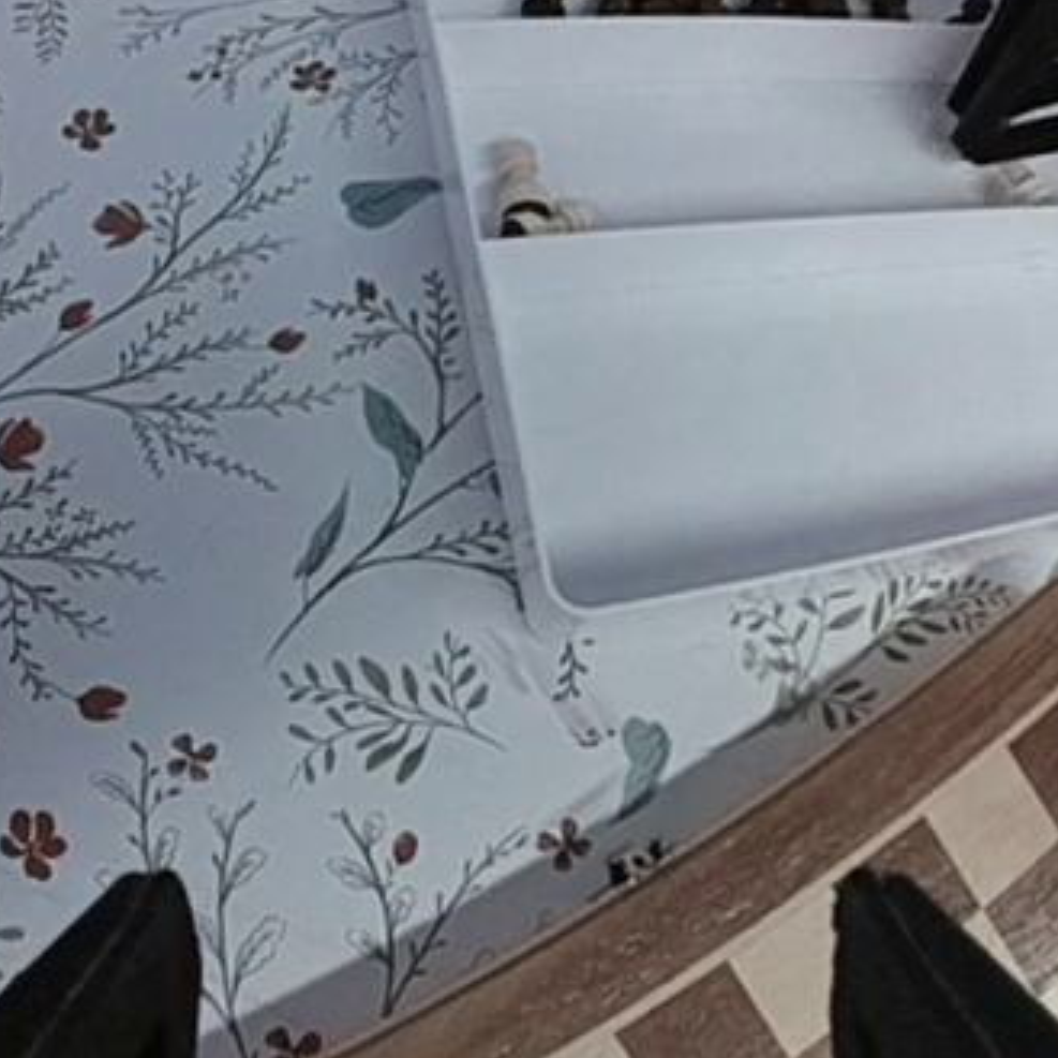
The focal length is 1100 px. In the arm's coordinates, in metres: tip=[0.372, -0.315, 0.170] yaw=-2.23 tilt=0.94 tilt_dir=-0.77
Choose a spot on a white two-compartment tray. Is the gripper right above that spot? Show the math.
White two-compartment tray: pixel (811, 358)
Going straight down, the gripper lands at: (408, 917)
Gap right in the picture ≈ 0.116 m
Gap up in the picture ≈ 0.158 m
Picture right, in the arm's axes = (cos(yaw), sin(yaw)) = (cos(-2.23), sin(-2.23)) = (-0.612, -0.790)
Picture up, in the arm's axes = (-sin(yaw), cos(yaw)) = (0.790, -0.612)
Move = gap right · picture right + gap up · picture up = 0.116 · (-0.612, -0.790) + 0.158 · (0.790, -0.612) = (0.054, -0.188) m
Target = tip + move = (0.372, -0.315) + (0.054, -0.188) = (0.426, -0.503) m
Distance to move = √(0.054² + (-0.188)²) = 0.196 m
Lined up (within 0.02 m)? 0.196 ≥ 0.02, so no
